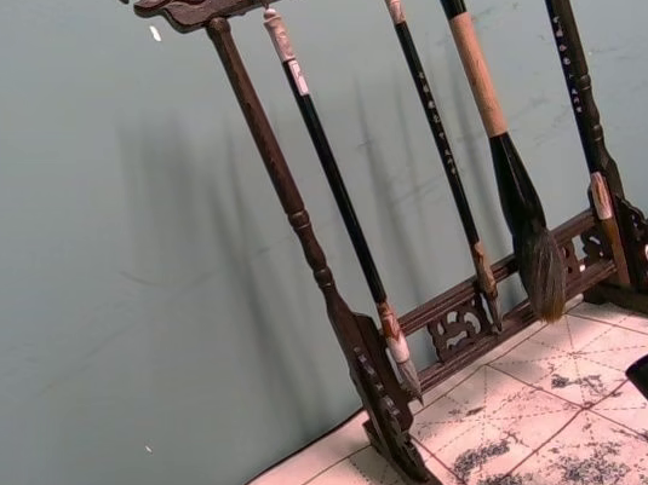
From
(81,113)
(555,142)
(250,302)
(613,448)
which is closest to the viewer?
(613,448)

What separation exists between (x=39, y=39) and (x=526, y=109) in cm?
40.9

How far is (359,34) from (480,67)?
12.1 cm

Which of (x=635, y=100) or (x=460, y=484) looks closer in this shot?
(x=460, y=484)

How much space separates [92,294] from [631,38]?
56.2 centimetres

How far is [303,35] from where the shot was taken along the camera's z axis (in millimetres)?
369

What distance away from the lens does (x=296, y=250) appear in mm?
391

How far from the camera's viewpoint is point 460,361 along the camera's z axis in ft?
1.03

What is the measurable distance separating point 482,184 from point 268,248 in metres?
0.21

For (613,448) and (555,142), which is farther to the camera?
(555,142)

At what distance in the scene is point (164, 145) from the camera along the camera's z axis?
0.34 metres

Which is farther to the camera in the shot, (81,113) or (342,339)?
(81,113)

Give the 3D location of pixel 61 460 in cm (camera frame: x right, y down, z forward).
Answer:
(-19.3, 16.0, 34.4)

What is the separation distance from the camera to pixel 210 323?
0.37m

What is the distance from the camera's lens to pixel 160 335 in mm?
360

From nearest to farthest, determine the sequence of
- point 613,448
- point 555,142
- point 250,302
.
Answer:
point 613,448
point 250,302
point 555,142

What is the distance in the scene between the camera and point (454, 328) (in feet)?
1.05

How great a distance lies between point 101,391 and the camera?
0.35 meters

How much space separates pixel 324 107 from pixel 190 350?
0.722 feet

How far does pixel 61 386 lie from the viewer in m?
0.34

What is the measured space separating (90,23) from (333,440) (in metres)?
0.36

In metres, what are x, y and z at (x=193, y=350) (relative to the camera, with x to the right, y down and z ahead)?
(-0.102, 0.084, 0.371)

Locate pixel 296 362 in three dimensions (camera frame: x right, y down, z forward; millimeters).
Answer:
(-24, 101, 403)
